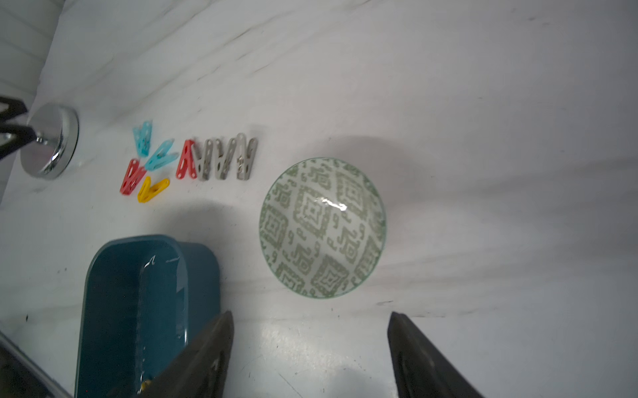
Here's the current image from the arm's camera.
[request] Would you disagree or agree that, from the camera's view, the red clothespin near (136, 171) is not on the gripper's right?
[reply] agree
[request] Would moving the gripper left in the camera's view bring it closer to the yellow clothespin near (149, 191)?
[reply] yes
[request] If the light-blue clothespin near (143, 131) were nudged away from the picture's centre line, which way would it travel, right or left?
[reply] left
